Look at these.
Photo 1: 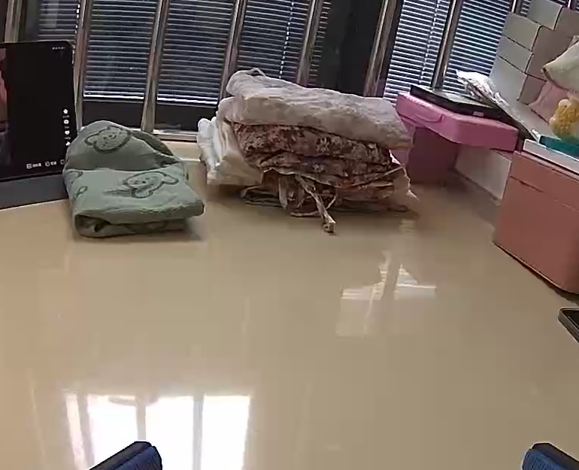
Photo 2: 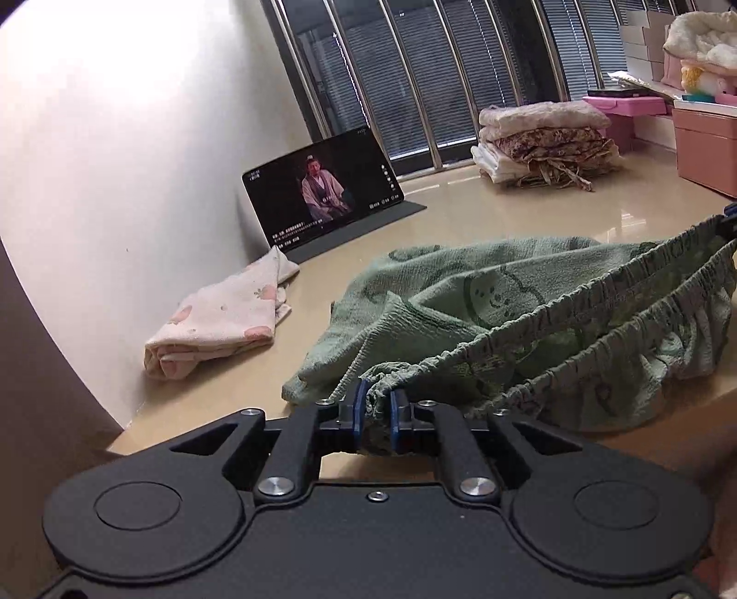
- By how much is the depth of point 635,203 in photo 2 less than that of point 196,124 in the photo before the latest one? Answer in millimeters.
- 629 millimetres
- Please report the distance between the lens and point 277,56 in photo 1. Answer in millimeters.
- about 1005 millimetres
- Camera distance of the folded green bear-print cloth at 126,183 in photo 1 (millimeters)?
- about 598 millimetres
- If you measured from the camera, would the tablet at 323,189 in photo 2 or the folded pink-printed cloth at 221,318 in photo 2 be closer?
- the folded pink-printed cloth
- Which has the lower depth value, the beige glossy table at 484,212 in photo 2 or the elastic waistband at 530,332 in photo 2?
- the elastic waistband
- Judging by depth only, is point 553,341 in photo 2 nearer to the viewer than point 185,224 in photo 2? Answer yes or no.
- yes
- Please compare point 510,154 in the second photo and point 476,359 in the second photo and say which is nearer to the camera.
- point 476,359 in the second photo
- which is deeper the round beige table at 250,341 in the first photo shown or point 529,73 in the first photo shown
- point 529,73 in the first photo shown
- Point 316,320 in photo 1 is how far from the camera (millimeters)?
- about 456 millimetres
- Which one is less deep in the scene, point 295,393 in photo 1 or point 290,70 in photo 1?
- point 295,393 in photo 1
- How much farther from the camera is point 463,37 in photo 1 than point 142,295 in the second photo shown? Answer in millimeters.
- 629 millimetres
